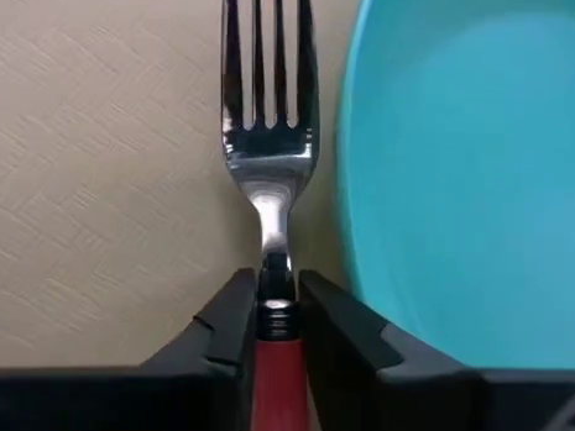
what is distance between the tines located at 281,72 and point 55,277
Give it in meters. Digits only. 0.080
How far from the camera would you say point 8,136 is? Give it in meters. Digits only. 0.099
Between the tines located at 281,72 and point 461,321, which is at greater depth? point 461,321
distance from camera to the fork located at 268,131? Give it in meters. Digits only. 0.103
